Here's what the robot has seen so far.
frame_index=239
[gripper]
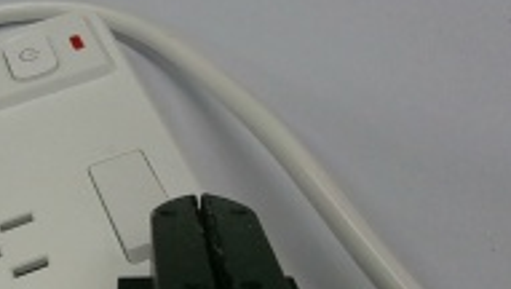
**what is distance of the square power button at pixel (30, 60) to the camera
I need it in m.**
Roughly 0.154 metres

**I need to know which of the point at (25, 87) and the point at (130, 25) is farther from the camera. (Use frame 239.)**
The point at (130, 25)

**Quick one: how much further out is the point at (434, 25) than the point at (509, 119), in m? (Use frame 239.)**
Roughly 0.029 metres

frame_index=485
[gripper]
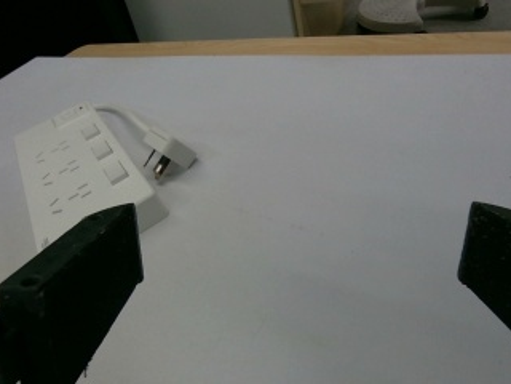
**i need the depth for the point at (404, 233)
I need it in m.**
Roughly 0.204 metres

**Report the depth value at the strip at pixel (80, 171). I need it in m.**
Roughly 0.291 metres

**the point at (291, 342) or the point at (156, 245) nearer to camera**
The point at (291, 342)

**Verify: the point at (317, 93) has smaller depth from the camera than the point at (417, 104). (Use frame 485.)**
No

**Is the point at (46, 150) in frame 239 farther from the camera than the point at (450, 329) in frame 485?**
No

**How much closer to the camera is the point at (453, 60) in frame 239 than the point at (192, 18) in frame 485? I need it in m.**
1.345 metres

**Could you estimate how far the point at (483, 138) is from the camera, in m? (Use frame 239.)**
Roughly 0.182 metres

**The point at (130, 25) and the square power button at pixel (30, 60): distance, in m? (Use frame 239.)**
Roughly 0.052 metres

